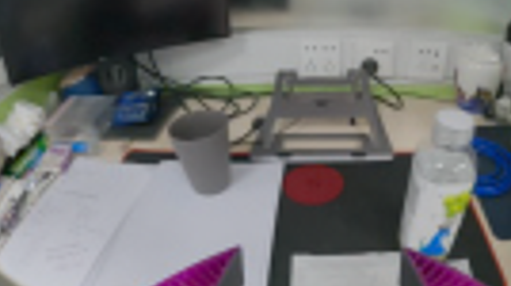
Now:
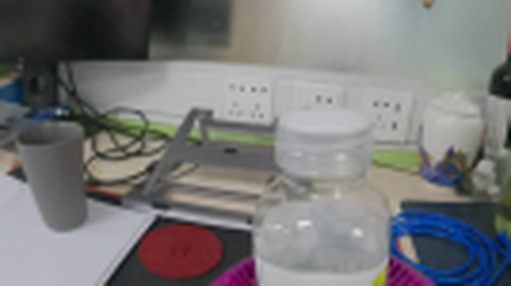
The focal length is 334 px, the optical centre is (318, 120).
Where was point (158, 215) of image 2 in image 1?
[285, 162]
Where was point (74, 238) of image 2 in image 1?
[228, 196]
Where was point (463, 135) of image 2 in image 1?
[488, 77]
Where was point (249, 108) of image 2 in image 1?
[322, 64]
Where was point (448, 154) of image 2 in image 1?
[477, 91]
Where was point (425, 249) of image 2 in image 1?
hidden
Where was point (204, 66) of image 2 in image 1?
[278, 34]
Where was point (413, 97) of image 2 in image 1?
[448, 46]
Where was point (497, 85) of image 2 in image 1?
out of view
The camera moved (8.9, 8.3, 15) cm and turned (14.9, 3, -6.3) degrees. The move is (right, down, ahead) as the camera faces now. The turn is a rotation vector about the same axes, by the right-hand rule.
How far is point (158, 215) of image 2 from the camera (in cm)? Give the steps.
Same point in image 1: (285, 162)
Lens distortion: too large to triangulate
Depth by eye ≈ 33.9 cm
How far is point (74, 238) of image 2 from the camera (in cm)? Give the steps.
Same point in image 1: (228, 196)
Lens distortion: too large to triangulate
Depth by eye ≈ 26.0 cm
